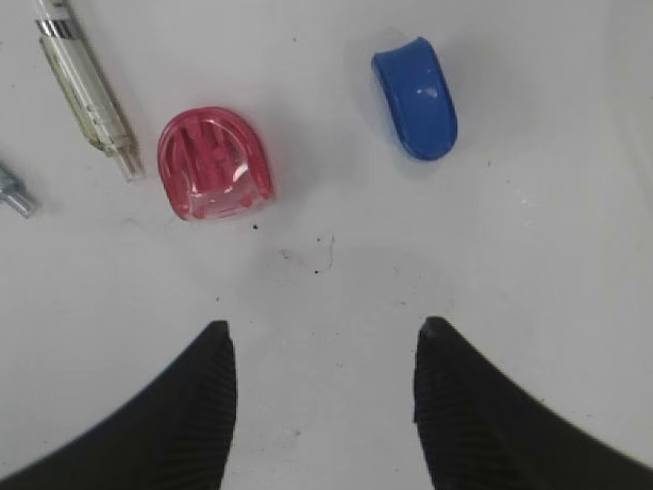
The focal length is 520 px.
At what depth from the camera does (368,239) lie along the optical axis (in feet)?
0.688

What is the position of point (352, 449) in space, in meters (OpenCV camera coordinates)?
(0.012, 0.091, 0.237)

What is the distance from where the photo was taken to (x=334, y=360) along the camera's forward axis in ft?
0.739

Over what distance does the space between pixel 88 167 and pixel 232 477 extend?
15.1cm

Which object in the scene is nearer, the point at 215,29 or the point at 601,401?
the point at 215,29

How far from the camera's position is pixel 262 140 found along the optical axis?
20.0cm

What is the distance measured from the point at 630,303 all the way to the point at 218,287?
0.548 ft

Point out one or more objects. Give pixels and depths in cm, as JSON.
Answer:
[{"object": "blue pencil sharpener", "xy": [415, 95], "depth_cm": 16.1}]

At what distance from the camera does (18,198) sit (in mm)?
205

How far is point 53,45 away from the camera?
0.184m

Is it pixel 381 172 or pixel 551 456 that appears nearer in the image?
pixel 551 456

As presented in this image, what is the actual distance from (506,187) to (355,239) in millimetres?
62

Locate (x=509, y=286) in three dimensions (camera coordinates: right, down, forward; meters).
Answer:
(0.074, 0.017, 0.213)

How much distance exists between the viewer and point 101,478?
0.064m

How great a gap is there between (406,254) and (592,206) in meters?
0.073

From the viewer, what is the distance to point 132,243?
0.214 meters

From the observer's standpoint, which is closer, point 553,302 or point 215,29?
point 215,29

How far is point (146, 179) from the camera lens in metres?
0.206
